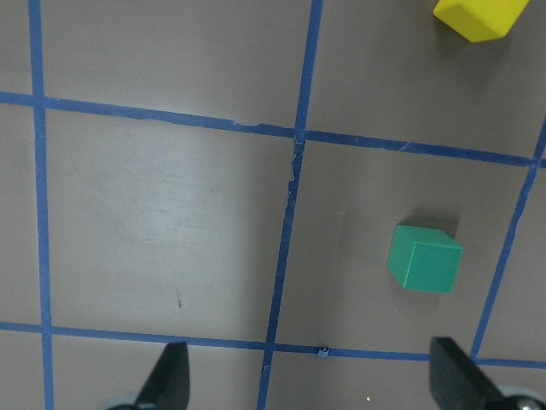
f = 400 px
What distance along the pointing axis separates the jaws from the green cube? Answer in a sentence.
In the gripper's forward direction, the gap from the tips to the green cube measures 0.210 m.

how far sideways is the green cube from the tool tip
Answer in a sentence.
Measured sideways from the fingers, the position of the green cube is 0.126 m right.

